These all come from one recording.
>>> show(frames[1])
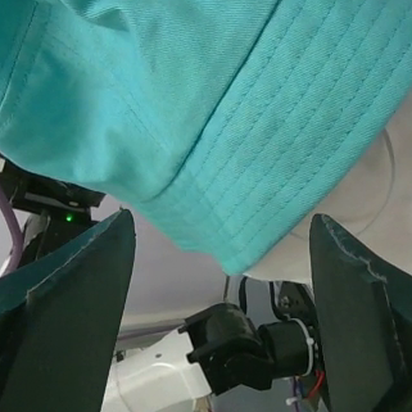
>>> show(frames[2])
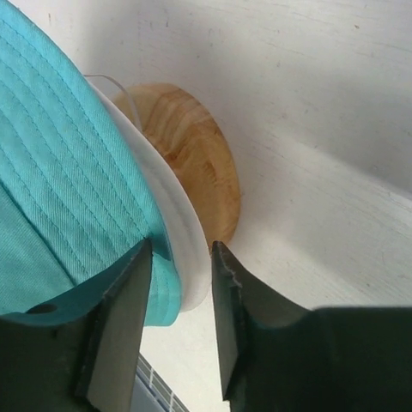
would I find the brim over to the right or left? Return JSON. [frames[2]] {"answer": "left"}
